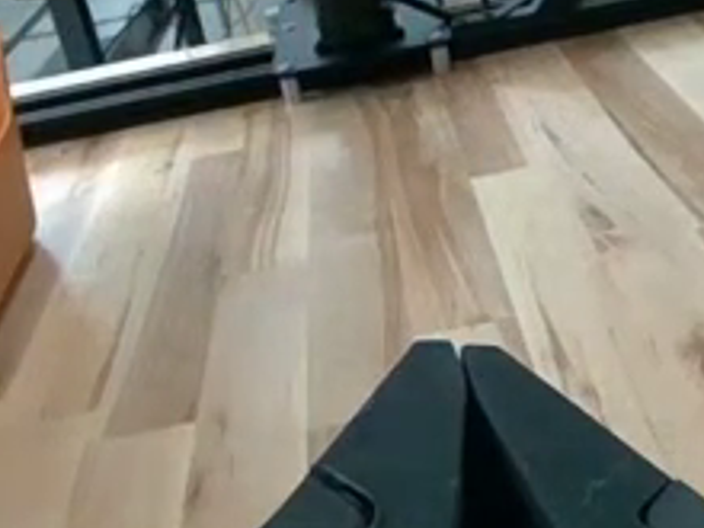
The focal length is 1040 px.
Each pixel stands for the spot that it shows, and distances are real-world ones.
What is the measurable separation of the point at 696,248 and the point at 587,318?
6.8 centimetres

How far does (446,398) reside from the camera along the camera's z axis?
0.090m

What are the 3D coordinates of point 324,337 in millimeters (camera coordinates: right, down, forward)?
(-11, 32, 457)

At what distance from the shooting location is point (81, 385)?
0.466 meters

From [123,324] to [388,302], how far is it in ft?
0.438

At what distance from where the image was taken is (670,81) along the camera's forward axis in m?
0.634

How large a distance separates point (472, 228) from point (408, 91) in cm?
22.4

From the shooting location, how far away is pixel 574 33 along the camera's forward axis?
75.4cm

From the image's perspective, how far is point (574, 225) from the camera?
498 mm

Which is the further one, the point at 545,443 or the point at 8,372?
the point at 8,372

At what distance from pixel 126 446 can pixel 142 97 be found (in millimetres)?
423

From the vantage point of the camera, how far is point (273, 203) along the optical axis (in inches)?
23.60

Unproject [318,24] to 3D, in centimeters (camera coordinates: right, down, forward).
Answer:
(-2.4, -17.5, 75.2)

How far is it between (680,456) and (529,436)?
280 millimetres

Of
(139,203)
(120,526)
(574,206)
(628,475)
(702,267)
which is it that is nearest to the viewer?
(628,475)

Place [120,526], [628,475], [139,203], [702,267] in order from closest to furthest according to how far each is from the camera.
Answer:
1. [628,475]
2. [120,526]
3. [702,267]
4. [139,203]

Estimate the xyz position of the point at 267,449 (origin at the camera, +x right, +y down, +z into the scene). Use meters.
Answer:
(-0.032, 0.070, 0.395)

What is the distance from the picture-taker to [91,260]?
23.02 inches

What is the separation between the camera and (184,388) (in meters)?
0.447

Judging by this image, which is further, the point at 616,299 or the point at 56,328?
the point at 56,328

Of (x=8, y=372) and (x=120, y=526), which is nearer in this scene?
(x=120, y=526)

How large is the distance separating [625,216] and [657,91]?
0.545 feet

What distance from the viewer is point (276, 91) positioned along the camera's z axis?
77.7 centimetres
